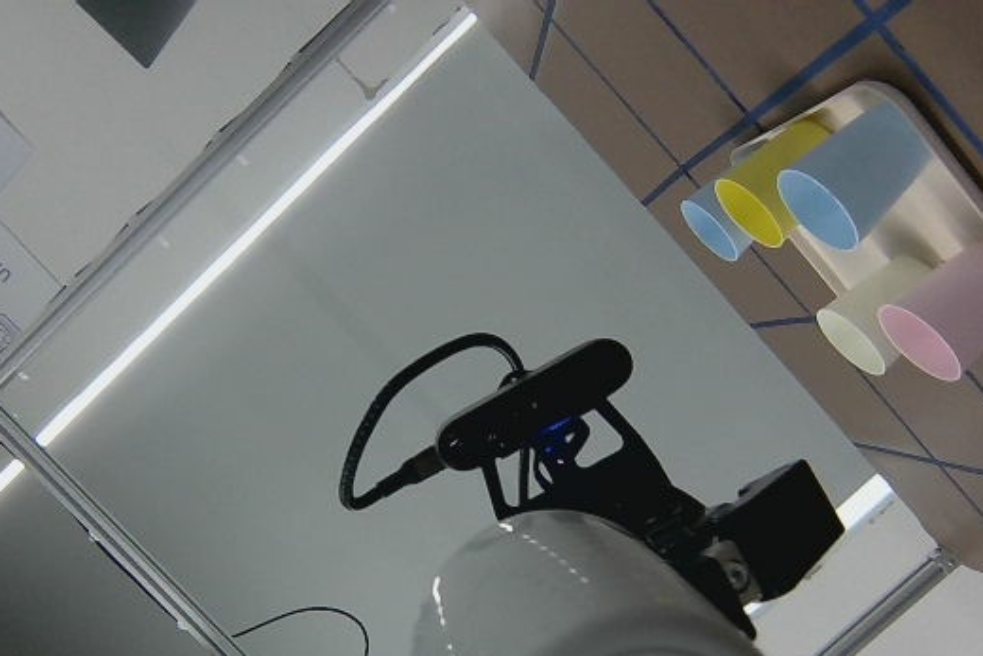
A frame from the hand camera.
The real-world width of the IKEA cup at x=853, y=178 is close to 6.4 centimeters.
